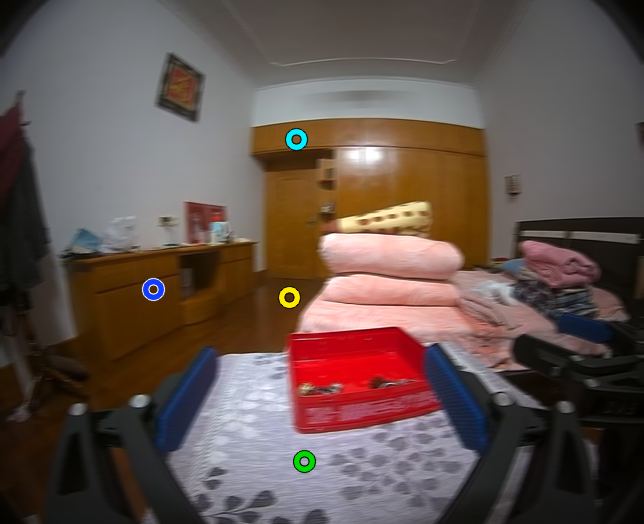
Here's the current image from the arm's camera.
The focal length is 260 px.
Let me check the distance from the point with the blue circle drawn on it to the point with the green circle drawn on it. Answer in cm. 163
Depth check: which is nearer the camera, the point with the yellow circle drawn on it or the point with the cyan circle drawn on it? point with the yellow circle drawn on it
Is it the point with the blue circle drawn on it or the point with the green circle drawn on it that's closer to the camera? point with the green circle drawn on it
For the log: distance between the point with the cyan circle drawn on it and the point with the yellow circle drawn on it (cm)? 230
